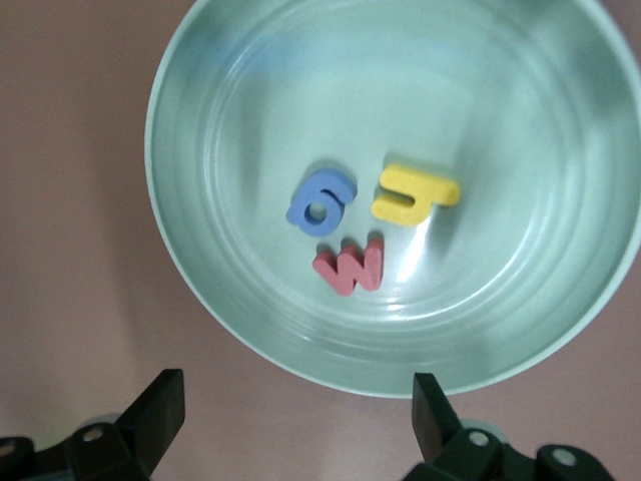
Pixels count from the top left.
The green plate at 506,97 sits 14.2 centimetres from the gripper's fingertips.
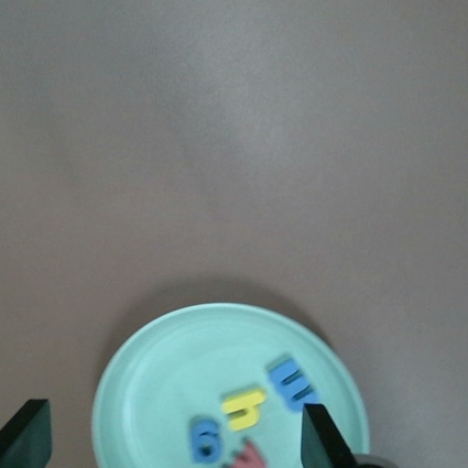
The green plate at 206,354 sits 16.3 centimetres from the gripper's fingertips.
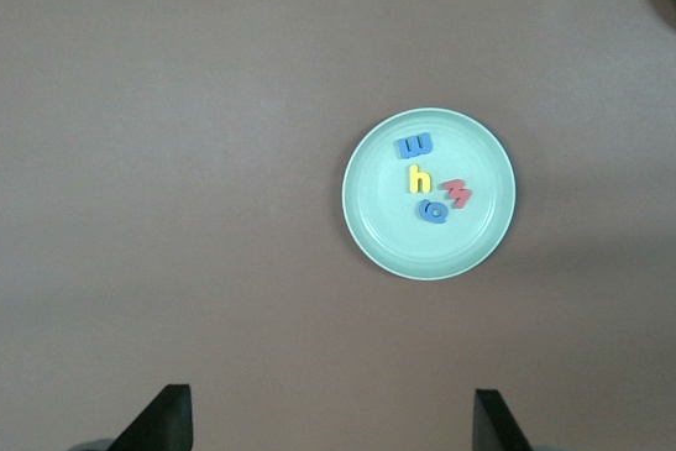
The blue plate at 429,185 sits 42.8 centimetres from the gripper's fingertips.
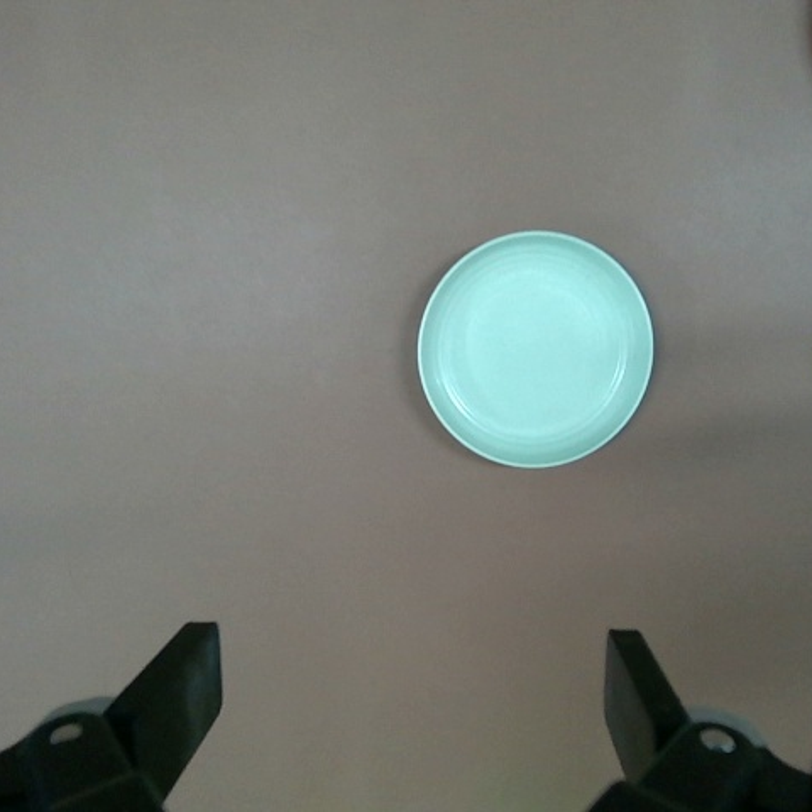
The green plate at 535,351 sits 43.5 centimetres from the gripper's fingertips.
